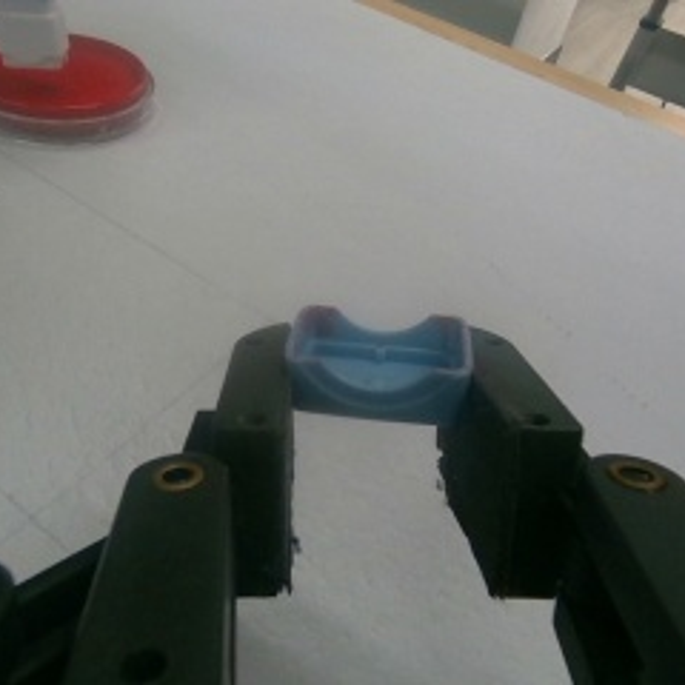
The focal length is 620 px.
Suppose a pointer is wrongly resting on the stamp instead of the small blue cap at (375, 366). To fix it, should it slide right or left in the picture? Right
Is the x-value of the small blue cap at (375, 366) larger than that of the stamp in the image? Yes
If the image is covered over from the top downward, is the stamp hidden before the small blue cap at (375, 366)? Yes
